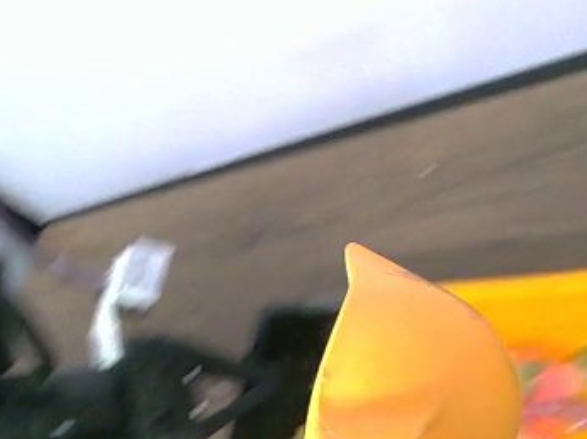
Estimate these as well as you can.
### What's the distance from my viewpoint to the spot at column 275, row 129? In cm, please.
69.1

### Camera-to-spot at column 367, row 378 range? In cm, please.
12.4

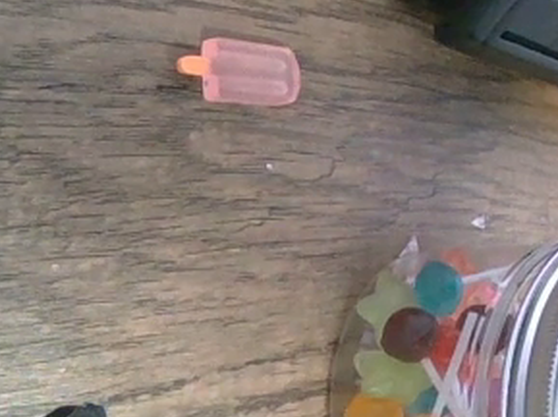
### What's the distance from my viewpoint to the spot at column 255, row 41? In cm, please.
19.2

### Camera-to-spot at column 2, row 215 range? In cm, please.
15.1

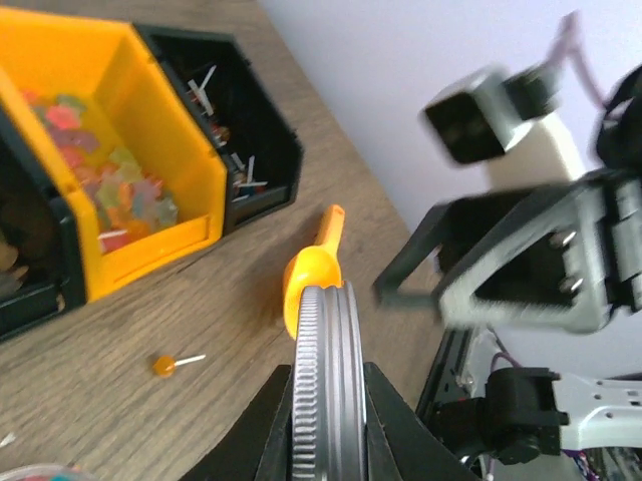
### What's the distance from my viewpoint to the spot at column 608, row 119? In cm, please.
23.2

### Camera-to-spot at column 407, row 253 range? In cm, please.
20.7

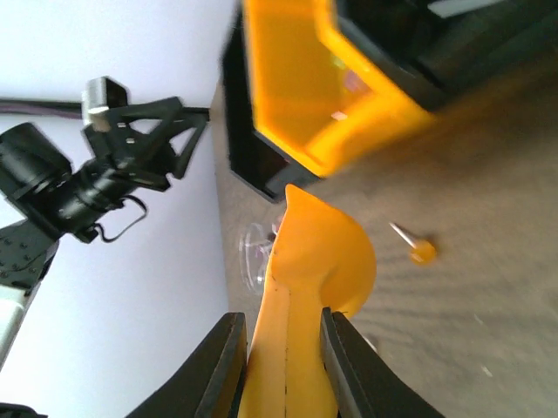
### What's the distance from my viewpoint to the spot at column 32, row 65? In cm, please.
70.7

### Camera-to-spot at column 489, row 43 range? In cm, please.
12.9

